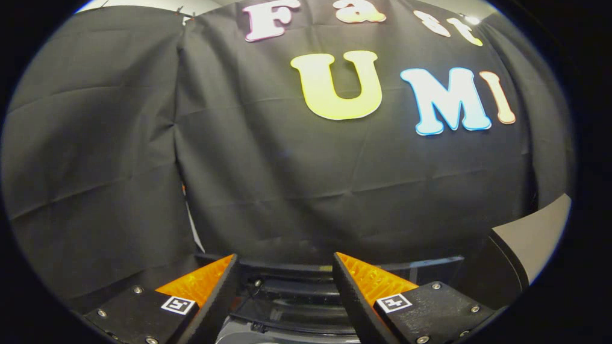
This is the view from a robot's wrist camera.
Operator: need distance the surface at (x=200, y=121) to the surface at (x=213, y=206)
1. 13.8 in 2. 28.7 in
Robot: 1.
Operator: need distance the surface at (x=369, y=60) to the surface at (x=303, y=203)
1. 13.1 in 2. 26.4 in
Robot: 2.
Operator: need distance the surface at (x=180, y=233) to the surface at (x=395, y=211)
1. 18.6 in 2. 11.5 in 3. 48.7 in 4. 30.1 in
Robot: 4.
Operator: Tell me the distance from the viewpoint to the surface at (x=171, y=93).
1. 48.8 in 2. 23.1 in 3. 103.2 in 4. 10.9 in
Robot: 2.
Operator: If I'm looking through this camera, how far away is the surface at (x=395, y=211)?
1. 93.4 in 2. 48.5 in 3. 25.2 in 4. 179.7 in
Robot: 3.
